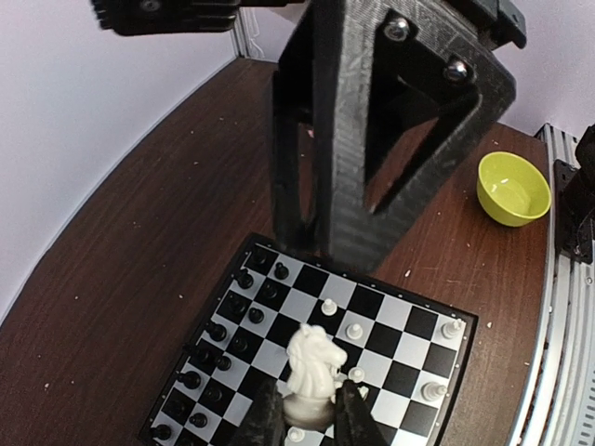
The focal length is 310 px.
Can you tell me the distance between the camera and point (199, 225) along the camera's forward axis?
41.2cm

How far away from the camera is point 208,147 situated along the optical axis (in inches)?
19.50

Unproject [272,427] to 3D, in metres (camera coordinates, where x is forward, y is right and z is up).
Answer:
(0.074, -0.009, -0.053)

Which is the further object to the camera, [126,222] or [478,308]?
[126,222]

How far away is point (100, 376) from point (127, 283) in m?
0.13

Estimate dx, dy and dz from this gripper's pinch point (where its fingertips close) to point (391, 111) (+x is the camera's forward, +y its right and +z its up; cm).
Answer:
(3.2, 3.6, 10.5)

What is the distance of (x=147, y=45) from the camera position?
1.541ft

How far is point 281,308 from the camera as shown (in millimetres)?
325

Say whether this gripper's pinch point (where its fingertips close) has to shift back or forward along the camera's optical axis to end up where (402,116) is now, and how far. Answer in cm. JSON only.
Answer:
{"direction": "forward", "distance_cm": 3.3}

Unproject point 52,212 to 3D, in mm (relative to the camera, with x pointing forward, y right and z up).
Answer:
(423, -442, 35)

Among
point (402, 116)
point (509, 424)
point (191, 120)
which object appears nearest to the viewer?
point (402, 116)

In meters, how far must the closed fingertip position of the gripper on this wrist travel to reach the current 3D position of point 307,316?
0.23

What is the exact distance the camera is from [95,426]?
271 millimetres

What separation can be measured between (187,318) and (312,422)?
0.30 meters

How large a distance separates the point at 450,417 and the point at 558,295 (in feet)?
0.71

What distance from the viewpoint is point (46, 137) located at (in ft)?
1.21

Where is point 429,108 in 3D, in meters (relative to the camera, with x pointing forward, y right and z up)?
(0.114, 0.050, 0.050)

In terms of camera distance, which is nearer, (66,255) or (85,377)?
(85,377)

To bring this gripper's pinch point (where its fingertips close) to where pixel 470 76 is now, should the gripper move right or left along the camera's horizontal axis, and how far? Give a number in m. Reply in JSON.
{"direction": "right", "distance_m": 0.046}

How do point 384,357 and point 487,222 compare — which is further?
point 487,222

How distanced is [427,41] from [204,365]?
0.33 meters

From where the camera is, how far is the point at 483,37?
0.256ft

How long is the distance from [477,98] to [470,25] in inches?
0.95

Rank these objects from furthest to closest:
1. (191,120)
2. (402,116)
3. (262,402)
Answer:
(191,120) > (402,116) > (262,402)

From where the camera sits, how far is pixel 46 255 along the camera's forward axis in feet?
1.34

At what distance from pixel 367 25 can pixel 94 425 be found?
445 mm

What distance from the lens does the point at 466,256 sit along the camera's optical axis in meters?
0.36
